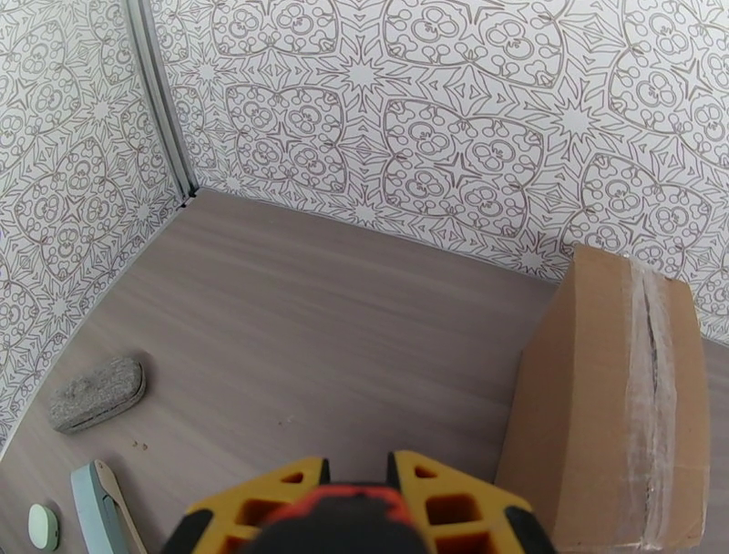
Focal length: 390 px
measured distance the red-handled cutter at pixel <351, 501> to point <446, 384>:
32.7 cm
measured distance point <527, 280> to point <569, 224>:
9.4 cm
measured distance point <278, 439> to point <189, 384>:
12.2 cm
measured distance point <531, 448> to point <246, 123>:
53.2 cm
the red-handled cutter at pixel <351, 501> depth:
6.7 cm
